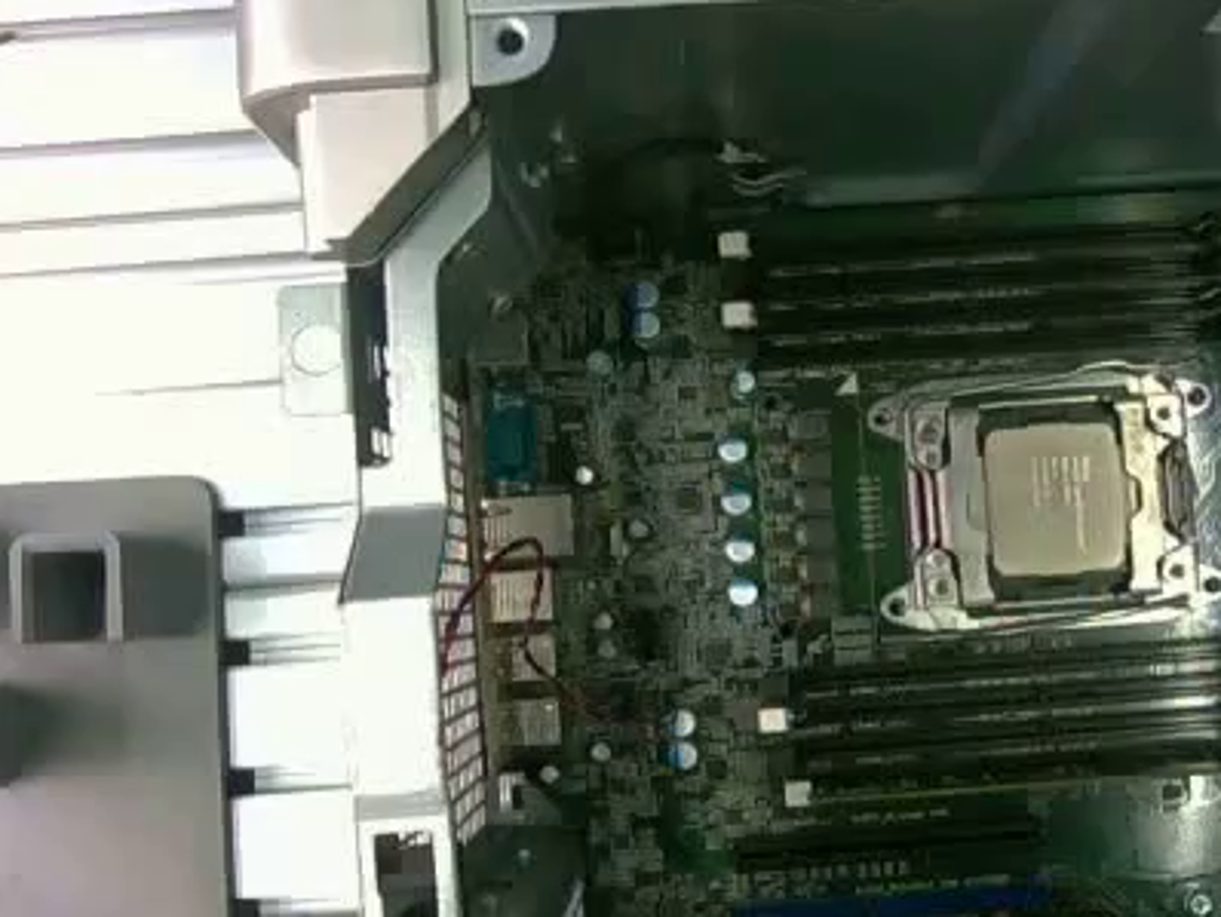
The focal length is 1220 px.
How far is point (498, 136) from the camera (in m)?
0.227
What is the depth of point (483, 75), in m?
0.212
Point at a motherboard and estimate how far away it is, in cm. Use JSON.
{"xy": [995, 608], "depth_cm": 35.4}
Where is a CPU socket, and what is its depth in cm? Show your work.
Location: (1050, 507)
Endpoints: (906, 509), (1193, 491)
Size in the image = √((1193 − 906)² + (509 − 491)²) = 288 px
Real size ≈ 8.5 cm
Depth = focal length × real size ÷ size in the image = 1220 × 8.5 ÷ 288 = 36.0 cm
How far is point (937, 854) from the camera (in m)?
0.354
